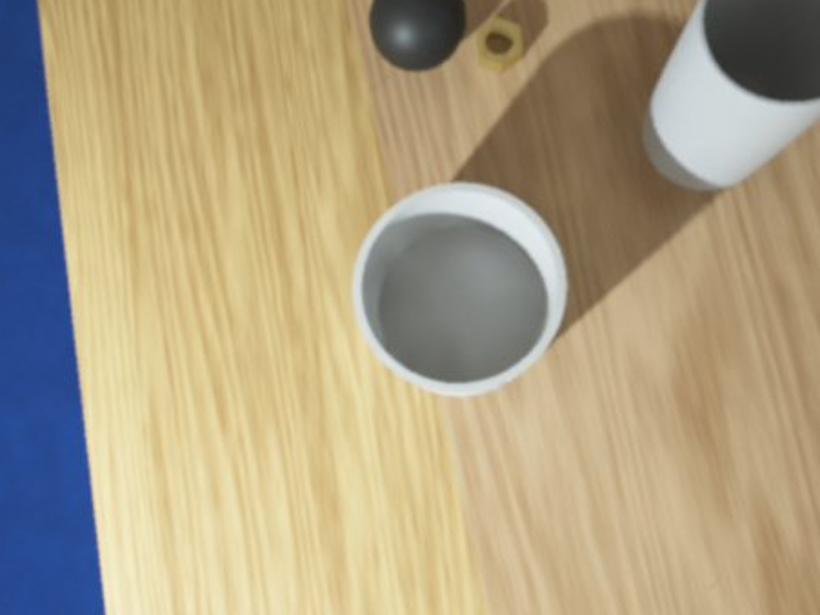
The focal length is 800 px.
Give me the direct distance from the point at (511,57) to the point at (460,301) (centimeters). 11
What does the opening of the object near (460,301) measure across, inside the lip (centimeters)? 7
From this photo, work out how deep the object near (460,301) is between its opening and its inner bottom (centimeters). 5
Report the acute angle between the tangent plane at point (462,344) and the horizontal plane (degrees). 0
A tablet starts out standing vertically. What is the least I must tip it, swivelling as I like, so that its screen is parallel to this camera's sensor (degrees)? 81
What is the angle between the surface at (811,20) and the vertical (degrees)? 1
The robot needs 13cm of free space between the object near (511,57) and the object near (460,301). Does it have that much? no
